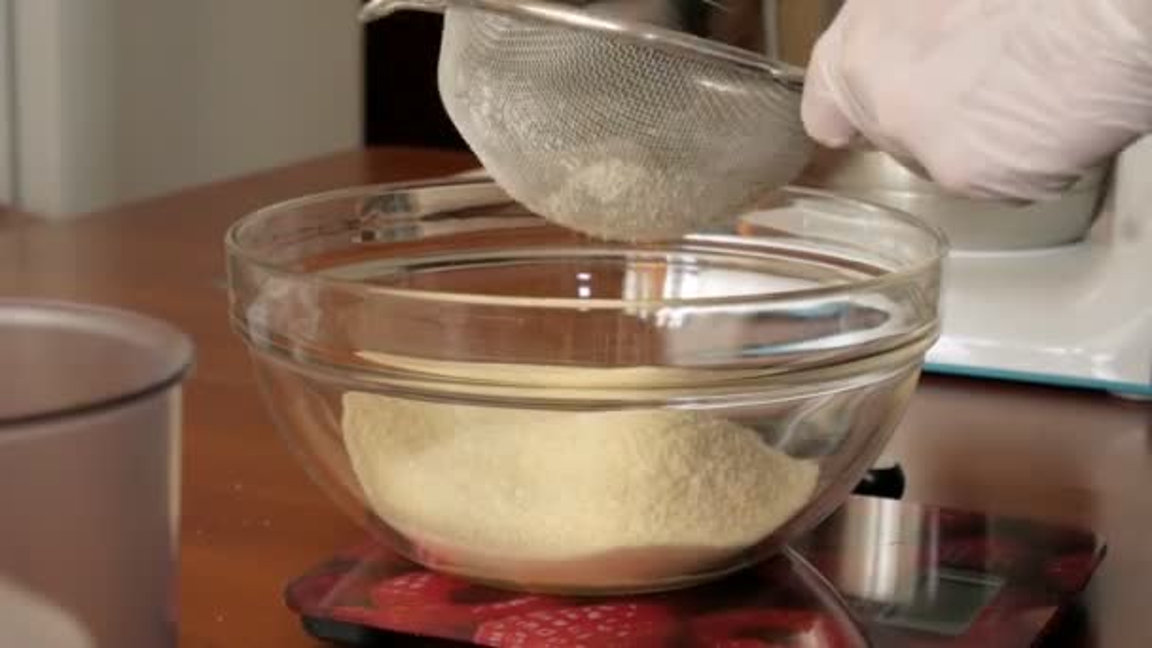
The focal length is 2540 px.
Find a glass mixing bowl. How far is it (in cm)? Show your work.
Location: (580, 374)
Opposite edges: (256, 362), (910, 385)
Apparent size = sqrt((910 - 256)^2 + (385 - 362)^2) = 654 px
Physical size: about 20.7 cm
Distance = focal length * physical size / apparent size = 2540 * 20.7 / 654 = 80.4 cm
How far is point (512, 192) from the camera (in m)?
0.96
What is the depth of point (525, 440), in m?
0.79
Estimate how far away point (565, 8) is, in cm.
89.7
